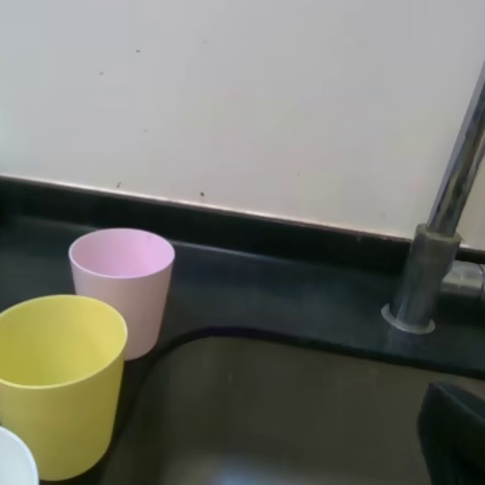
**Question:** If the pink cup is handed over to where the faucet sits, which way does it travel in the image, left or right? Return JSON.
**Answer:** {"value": "right"}

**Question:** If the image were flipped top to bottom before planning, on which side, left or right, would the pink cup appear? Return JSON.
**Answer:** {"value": "left"}

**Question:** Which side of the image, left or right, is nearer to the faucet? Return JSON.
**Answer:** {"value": "right"}

